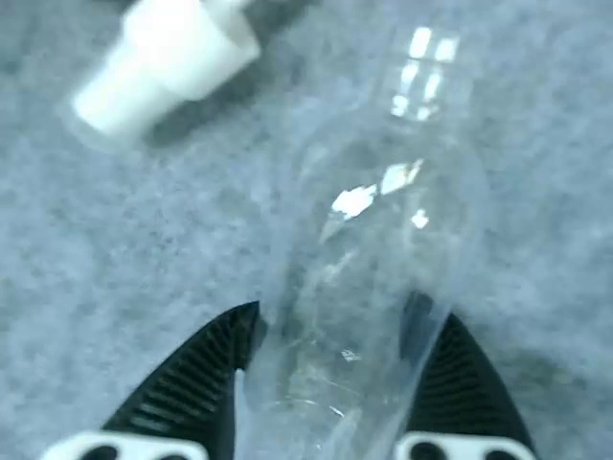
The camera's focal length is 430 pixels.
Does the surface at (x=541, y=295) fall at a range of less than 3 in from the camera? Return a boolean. false
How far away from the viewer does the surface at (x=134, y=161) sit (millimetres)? It's about 113 mm away.
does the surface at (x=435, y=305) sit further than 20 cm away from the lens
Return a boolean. false
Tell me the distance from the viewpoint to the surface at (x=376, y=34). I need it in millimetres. Looks like 94 mm.
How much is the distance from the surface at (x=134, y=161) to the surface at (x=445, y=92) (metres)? About 0.079 m apart.
